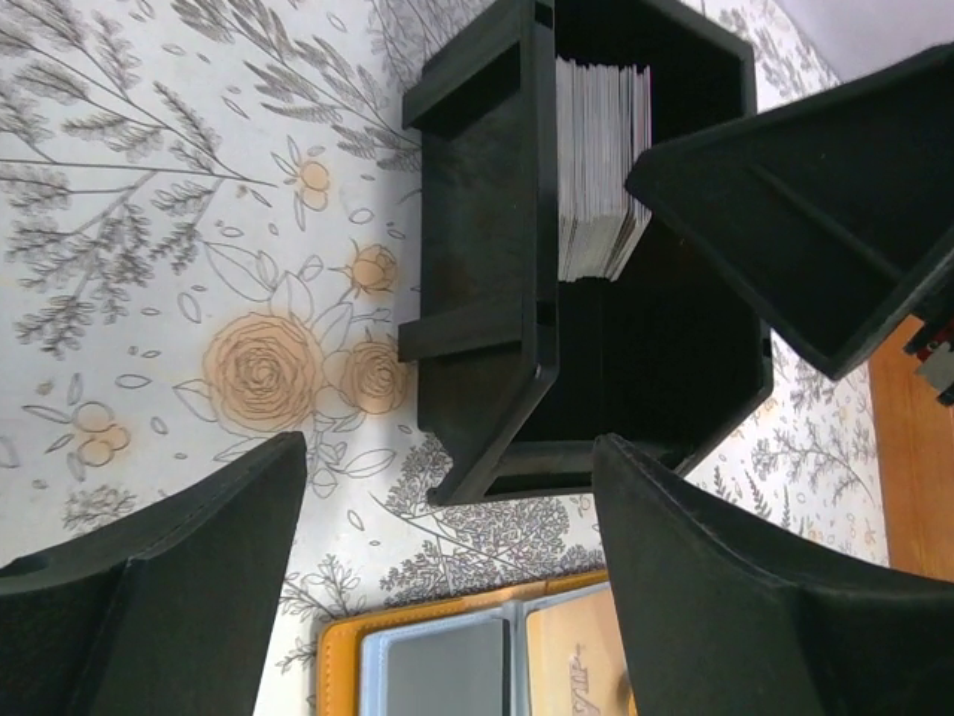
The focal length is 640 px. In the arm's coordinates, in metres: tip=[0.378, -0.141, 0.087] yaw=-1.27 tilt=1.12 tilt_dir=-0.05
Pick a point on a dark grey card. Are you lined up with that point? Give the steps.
Dark grey card: pixel (449, 664)
Going straight down, the gripper lands at: (309, 446)
Error right in the picture ≈ 0.053 m
Error up in the picture ≈ -0.077 m
Picture right, in the arm's axes = (cos(yaw), sin(yaw)) = (cos(-1.27), sin(-1.27)) = (0.296, -0.955)
Picture up, in the arm's axes = (-sin(yaw), cos(yaw)) = (0.955, 0.296)
Move = error right · picture right + error up · picture up = 0.053 · (0.296, -0.955) + (-0.077) · (0.955, 0.296) = (-0.058, -0.073) m
New position = tip + move = (0.378, -0.141) + (-0.058, -0.073) = (0.320, -0.214) m
Distance to move = √((-0.058)² + (-0.073)²) = 0.093 m
Lined up (within 0.02 m)? 0.093 ≥ 0.02, so no
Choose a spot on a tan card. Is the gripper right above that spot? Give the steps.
Tan card: pixel (576, 663)
Going straight down, the gripper lands at: (309, 446)
Error right in the picture ≈ 0.114 m
Error up in the picture ≈ -0.088 m
Picture right, in the arm's axes = (cos(yaw), sin(yaw)) = (cos(-1.27), sin(-1.27)) = (0.296, -0.955)
Picture up, in the arm's axes = (-sin(yaw), cos(yaw)) = (0.955, 0.296)
Move = error right · picture right + error up · picture up = 0.114 · (0.296, -0.955) + (-0.088) · (0.955, 0.296) = (-0.050, -0.135) m
New position = tip + move = (0.378, -0.141) + (-0.050, -0.135) = (0.328, -0.276) m
Distance to move = √((-0.050)² + (-0.135)²) = 0.144 m
Lined up (within 0.02 m)? 0.144 ≥ 0.02, so no
